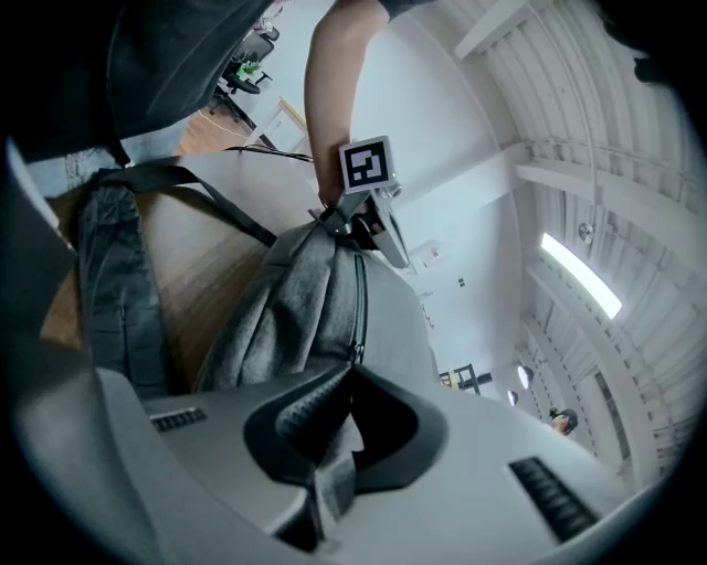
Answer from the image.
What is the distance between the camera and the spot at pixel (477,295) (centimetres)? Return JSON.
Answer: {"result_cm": 290.3}
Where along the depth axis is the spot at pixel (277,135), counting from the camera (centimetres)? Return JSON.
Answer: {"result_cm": 184.2}
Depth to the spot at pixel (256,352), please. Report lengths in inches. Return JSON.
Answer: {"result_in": 4.0}
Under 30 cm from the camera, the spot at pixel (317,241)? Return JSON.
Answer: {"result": true}
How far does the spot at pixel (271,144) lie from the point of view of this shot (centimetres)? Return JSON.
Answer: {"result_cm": 179.9}
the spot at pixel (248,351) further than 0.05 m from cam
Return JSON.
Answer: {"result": true}
